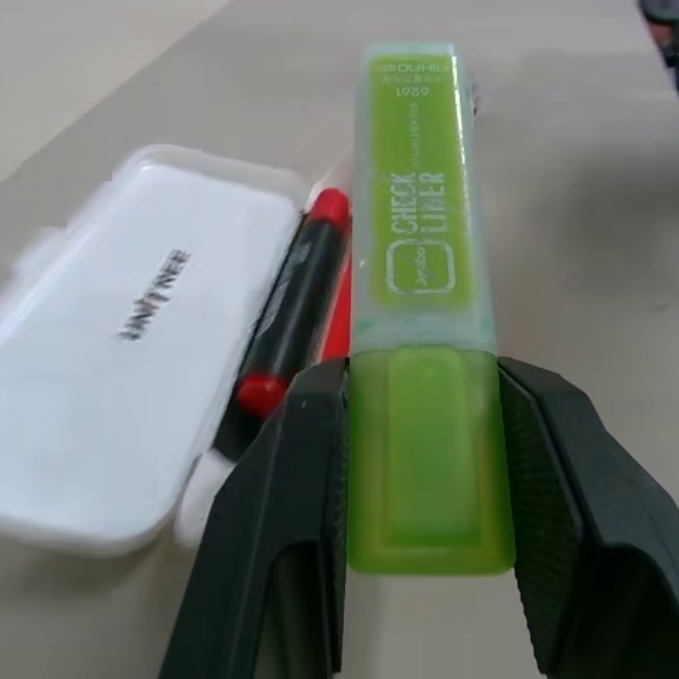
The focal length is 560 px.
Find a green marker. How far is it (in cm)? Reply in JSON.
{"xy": [429, 481], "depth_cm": 8.0}
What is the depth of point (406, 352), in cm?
9.0
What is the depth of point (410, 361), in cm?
8.9
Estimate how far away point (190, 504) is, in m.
0.163
